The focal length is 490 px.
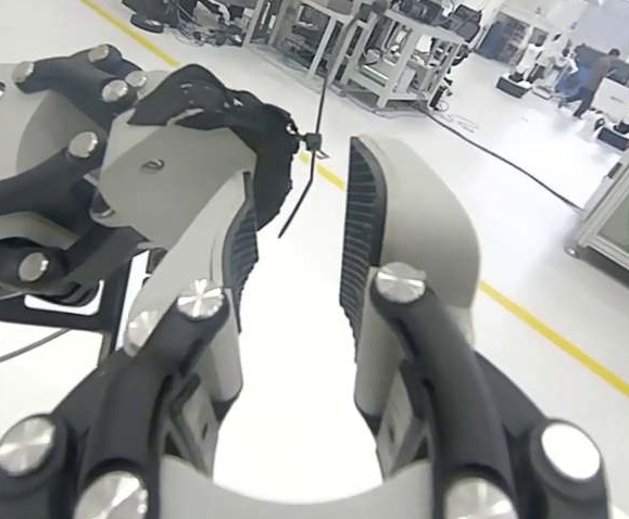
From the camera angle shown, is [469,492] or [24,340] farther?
[24,340]

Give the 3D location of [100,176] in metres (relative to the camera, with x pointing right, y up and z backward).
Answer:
(-0.053, 0.022, -0.116)

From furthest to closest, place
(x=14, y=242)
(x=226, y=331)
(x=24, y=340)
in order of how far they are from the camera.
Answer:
(x=24, y=340), (x=14, y=242), (x=226, y=331)

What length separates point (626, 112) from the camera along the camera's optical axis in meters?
5.895

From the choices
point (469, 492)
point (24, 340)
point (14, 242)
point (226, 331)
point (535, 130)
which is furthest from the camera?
point (535, 130)

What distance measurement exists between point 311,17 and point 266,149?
14.925ft

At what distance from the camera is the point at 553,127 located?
6034 mm

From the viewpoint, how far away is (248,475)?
41.8 cm

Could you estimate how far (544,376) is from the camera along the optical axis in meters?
1.979

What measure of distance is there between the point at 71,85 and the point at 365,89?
14.479ft

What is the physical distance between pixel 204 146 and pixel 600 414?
216.5 cm

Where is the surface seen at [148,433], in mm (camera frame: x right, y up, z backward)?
(-23, -23, -71)

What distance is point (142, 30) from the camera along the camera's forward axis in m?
3.298

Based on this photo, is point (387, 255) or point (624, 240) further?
point (624, 240)

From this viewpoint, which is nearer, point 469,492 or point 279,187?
point 469,492

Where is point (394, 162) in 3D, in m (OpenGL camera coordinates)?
(0.018, 0.023, -0.106)

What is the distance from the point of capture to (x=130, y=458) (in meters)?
0.068

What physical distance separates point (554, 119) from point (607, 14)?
4.838 feet

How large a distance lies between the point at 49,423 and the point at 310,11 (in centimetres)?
464.2

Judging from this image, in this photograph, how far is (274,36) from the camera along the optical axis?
4.113 meters

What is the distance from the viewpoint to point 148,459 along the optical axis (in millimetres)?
69

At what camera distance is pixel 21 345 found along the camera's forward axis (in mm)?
412

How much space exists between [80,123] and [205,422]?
108 millimetres
